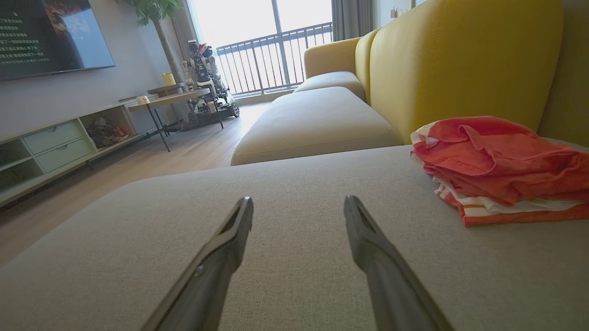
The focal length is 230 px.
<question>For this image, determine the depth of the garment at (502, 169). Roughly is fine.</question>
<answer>22 centimeters</answer>
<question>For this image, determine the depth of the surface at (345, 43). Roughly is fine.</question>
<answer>260 centimeters</answer>
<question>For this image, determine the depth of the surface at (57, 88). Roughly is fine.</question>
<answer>201 centimeters</answer>
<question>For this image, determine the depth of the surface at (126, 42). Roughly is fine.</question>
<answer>275 centimeters</answer>
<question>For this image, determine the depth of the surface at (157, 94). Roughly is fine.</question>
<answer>284 centimeters</answer>
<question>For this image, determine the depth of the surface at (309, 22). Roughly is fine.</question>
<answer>356 centimeters</answer>
